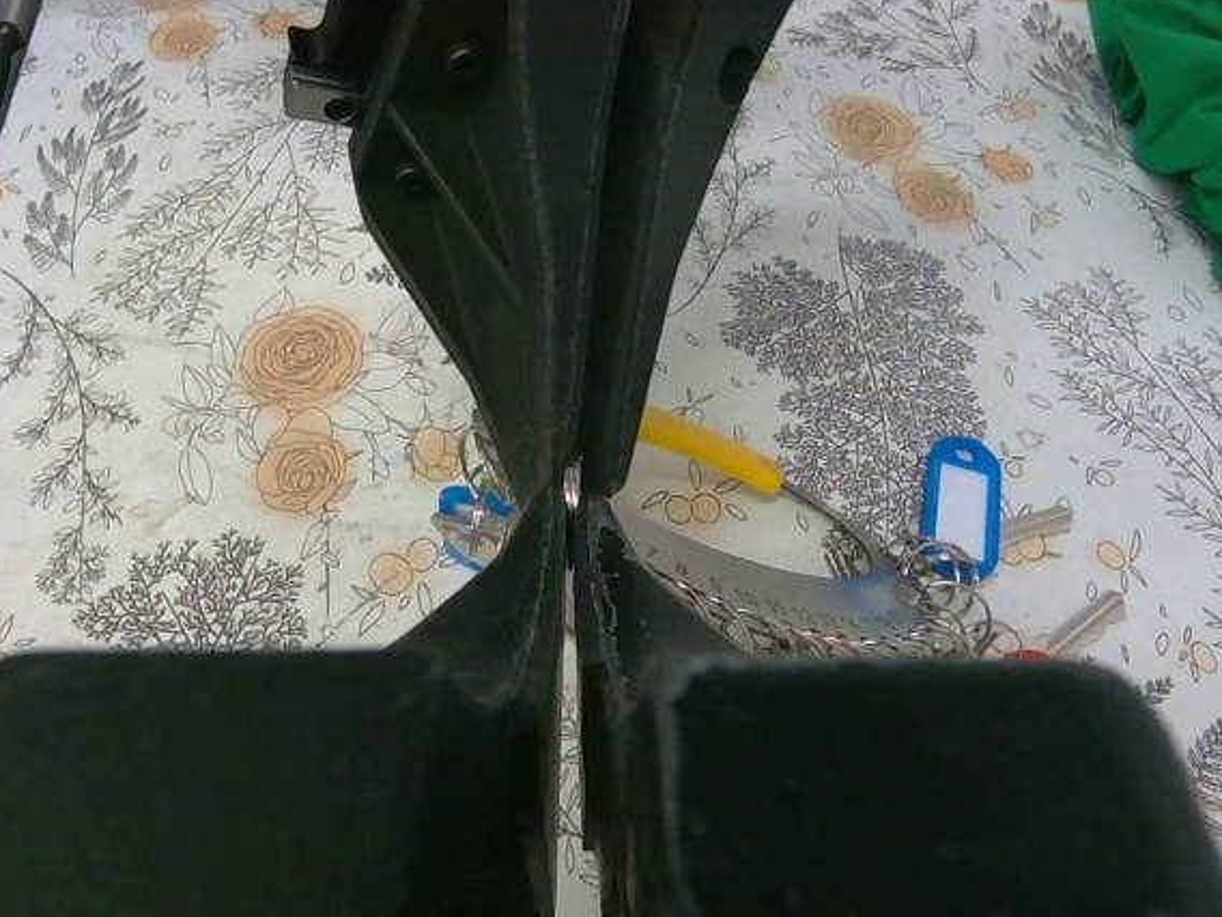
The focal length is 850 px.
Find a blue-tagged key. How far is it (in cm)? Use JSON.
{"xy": [962, 502], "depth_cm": 24.8}
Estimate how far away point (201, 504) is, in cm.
23.8
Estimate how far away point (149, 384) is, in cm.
25.7
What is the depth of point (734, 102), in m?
0.15
